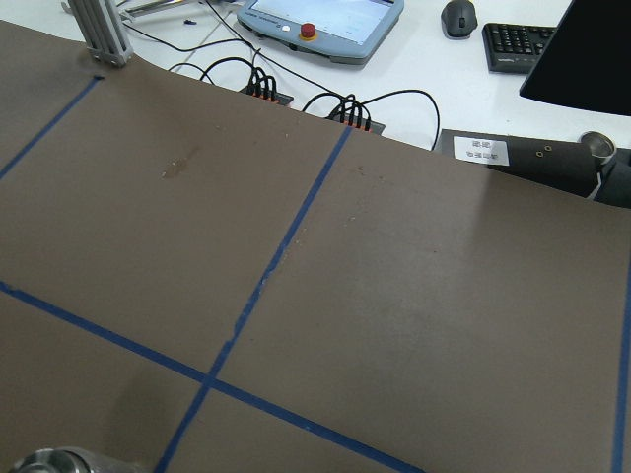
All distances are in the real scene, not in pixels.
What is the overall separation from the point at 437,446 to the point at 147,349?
0.315 meters

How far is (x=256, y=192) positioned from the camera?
1.980 ft

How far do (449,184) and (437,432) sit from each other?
31.4 cm

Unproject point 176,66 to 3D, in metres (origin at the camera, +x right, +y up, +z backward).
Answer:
(-0.274, 0.331, -0.895)

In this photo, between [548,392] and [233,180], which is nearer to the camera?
[548,392]

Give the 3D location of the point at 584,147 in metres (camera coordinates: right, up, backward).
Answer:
(0.407, 0.134, -0.693)

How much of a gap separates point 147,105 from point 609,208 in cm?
66.4

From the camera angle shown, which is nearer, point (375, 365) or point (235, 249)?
point (375, 365)

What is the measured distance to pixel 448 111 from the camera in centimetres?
83.0

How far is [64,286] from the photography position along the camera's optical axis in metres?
0.529

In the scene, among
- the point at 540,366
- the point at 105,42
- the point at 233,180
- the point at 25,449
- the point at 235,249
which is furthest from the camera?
the point at 105,42

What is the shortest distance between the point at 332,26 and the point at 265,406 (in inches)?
29.59

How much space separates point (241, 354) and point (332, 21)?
718 millimetres

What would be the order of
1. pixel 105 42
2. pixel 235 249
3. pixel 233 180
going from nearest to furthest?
pixel 235 249, pixel 233 180, pixel 105 42

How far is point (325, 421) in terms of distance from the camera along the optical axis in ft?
1.493

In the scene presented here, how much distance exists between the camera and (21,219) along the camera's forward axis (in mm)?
577

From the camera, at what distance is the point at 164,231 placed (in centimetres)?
57.1

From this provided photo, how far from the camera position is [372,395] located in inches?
18.46

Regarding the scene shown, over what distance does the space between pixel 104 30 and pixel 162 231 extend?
334mm

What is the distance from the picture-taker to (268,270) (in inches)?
21.38

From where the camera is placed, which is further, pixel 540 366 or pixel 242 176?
pixel 242 176

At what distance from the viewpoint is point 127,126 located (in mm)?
662

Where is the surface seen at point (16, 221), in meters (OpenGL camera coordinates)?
(-0.381, 0.017, -0.576)
